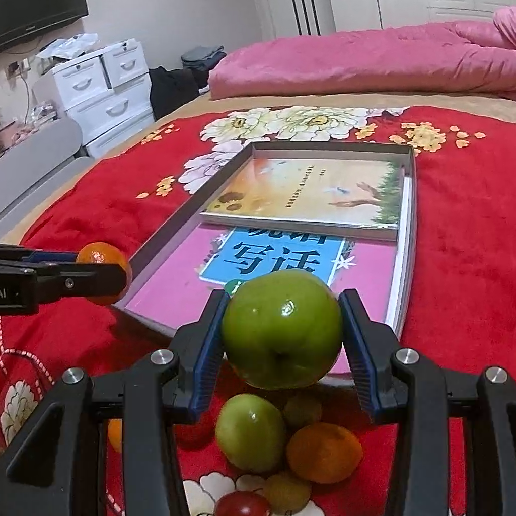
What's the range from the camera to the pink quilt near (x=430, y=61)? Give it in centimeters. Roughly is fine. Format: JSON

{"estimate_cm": 60}

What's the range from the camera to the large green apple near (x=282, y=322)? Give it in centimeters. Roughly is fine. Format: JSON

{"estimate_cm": 9}

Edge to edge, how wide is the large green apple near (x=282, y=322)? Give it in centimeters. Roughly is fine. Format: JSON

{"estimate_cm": 4}

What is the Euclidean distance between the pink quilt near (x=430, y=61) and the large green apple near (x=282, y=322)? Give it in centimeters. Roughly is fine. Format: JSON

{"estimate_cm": 73}

